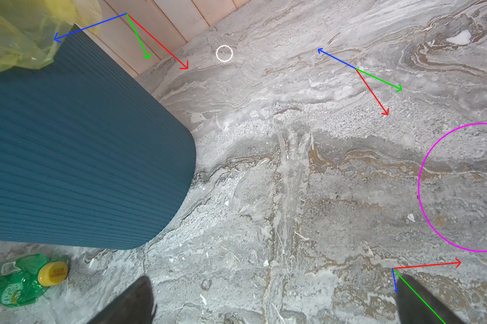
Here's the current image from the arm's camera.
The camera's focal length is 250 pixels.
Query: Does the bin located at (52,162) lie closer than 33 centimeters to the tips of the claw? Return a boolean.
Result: true
